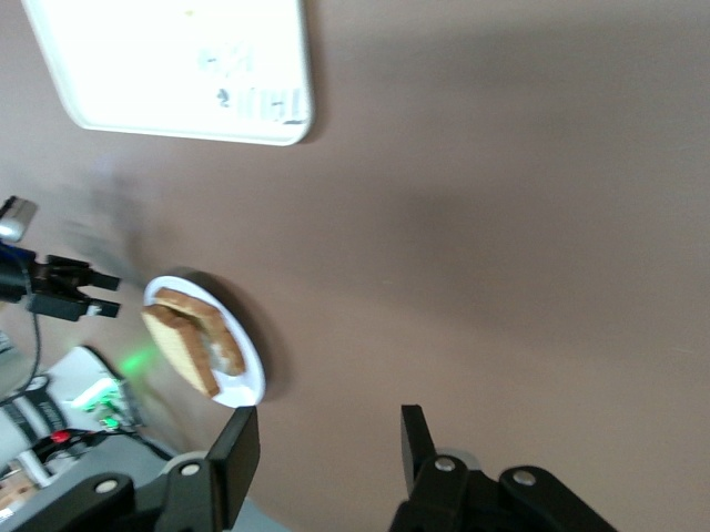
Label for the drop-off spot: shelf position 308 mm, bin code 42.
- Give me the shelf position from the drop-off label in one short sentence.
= The shelf position is 308 mm.
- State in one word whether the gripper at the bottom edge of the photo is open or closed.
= Open
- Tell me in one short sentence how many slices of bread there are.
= There are two slices of bread.
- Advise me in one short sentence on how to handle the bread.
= Grip it gently so that it doesn't get squashed or torn.
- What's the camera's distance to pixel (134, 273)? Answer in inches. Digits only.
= 26.6
